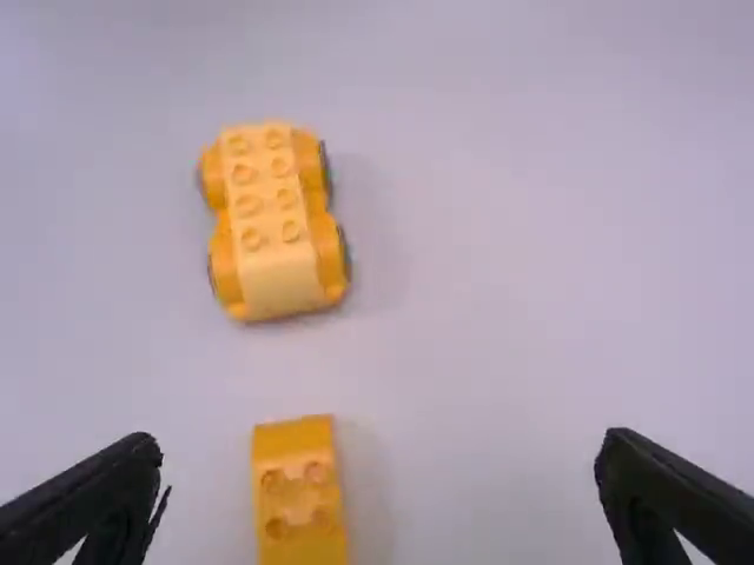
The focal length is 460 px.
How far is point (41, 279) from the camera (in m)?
0.225
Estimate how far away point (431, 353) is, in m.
0.221
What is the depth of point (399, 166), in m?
0.260
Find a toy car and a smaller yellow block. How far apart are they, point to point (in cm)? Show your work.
Toy car: at (273, 217), depth: about 19.8 cm
Smaller yellow block: at (298, 490), depth: about 15.9 cm
Offset across the image: about 10.2 cm
Depth offset = 19.8 - 15.9 = 3.9 cm
Total distance = sqrt(offset across the image^2 + depth offset^2) = sqrt(10.2^2 + 3.9^2) = 10.9 cm
